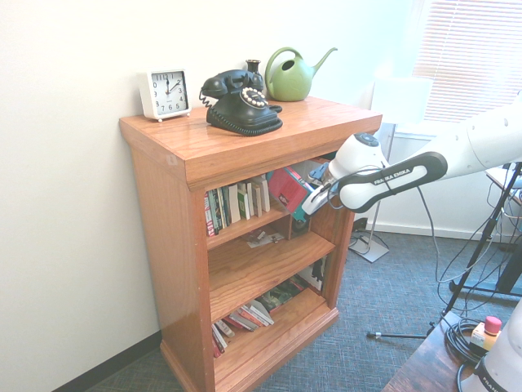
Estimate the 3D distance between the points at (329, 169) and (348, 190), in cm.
14.7
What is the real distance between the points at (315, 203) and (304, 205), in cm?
3.6
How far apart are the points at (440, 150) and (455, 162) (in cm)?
3.5
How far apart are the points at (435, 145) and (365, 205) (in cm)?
19.5
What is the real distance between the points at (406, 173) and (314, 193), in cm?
27.3
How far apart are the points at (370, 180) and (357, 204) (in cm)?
6.8
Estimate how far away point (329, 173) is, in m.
0.910
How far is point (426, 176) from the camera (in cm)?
67.4
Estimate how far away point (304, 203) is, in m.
0.937
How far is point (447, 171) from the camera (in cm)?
66.2
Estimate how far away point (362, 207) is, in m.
0.777
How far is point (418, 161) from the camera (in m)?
0.676
